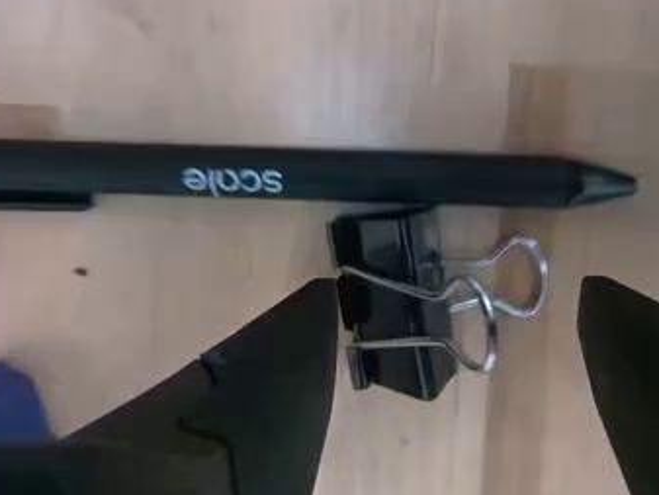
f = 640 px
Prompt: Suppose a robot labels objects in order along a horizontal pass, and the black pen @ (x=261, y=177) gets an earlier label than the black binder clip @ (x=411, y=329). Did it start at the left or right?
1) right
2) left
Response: 2

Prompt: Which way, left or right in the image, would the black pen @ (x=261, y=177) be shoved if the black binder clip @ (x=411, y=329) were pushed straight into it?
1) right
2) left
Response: 2

